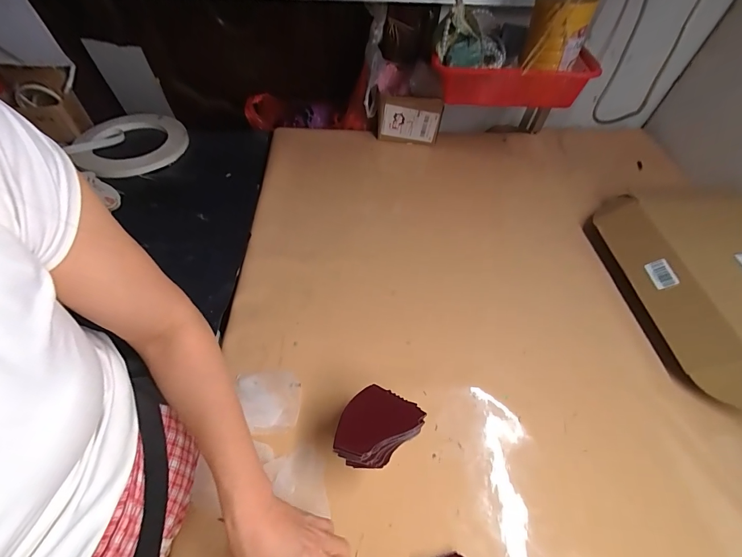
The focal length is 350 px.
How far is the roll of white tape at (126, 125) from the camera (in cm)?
83.1
